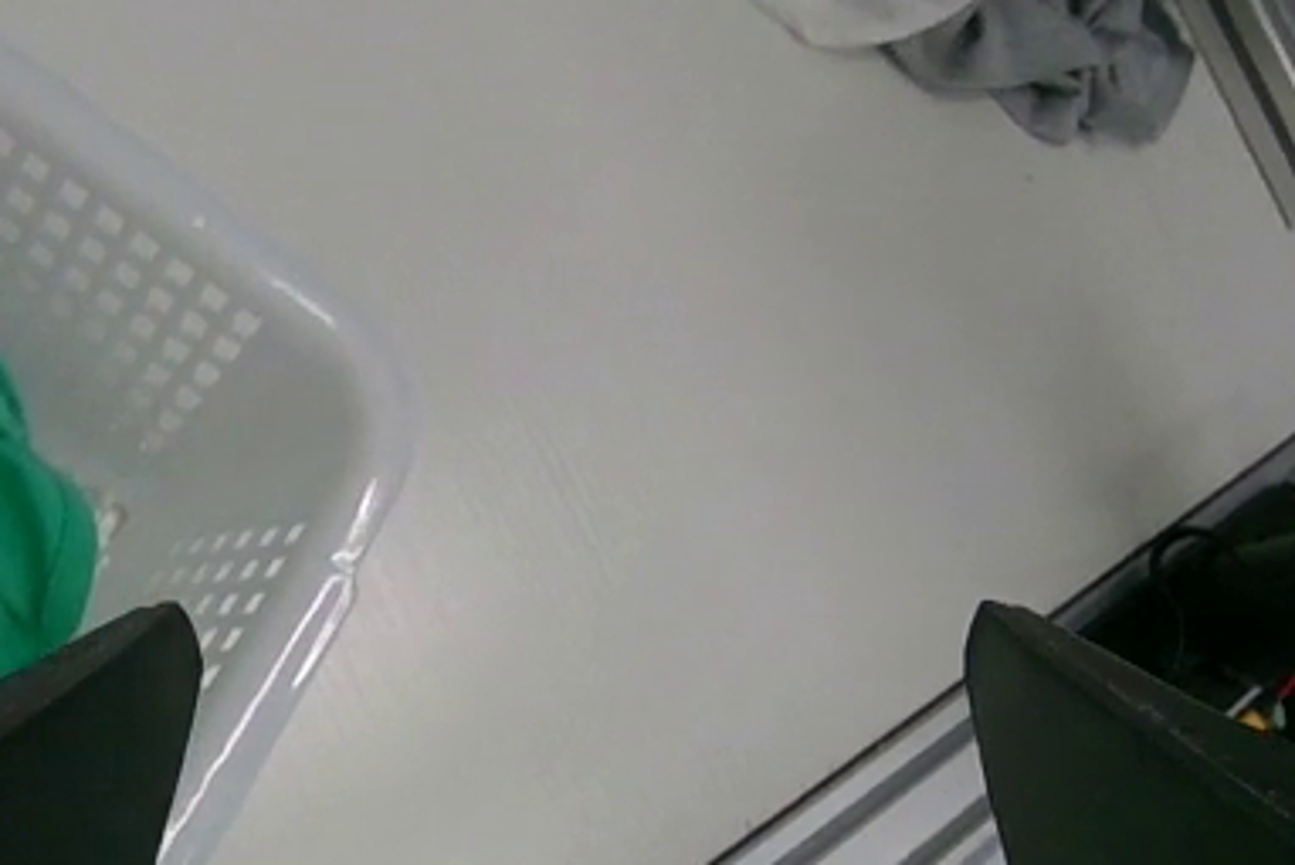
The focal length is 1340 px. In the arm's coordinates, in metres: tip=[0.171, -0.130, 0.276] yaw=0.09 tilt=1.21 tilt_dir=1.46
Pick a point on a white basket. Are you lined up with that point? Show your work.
White basket: at (232, 418)
Spot straight below the gripper: (131, 761)
Gap right in the image ≈ 0.008 m
Gap up in the image ≈ 0.087 m
Image right, in the arm's axes = (cos(yaw), sin(yaw)) = (cos(0.09), sin(0.09)) = (0.996, 0.090)
Image up, in the arm's axes = (-sin(yaw), cos(yaw)) = (-0.090, 0.996)
Move = gap right × image right + gap up × image up = 0.008 × (0.996, 0.090) + 0.087 × (-0.090, 0.996) = (0.000, 0.087) m
Target = tip + move = (0.171, -0.130) + (0.000, 0.087) = (0.171, -0.043) m
Distance to move = √(0.000² + 0.087²) = 0.087 m
Lined up (within 0.02 m)? 0.087 ≥ 0.02, so no
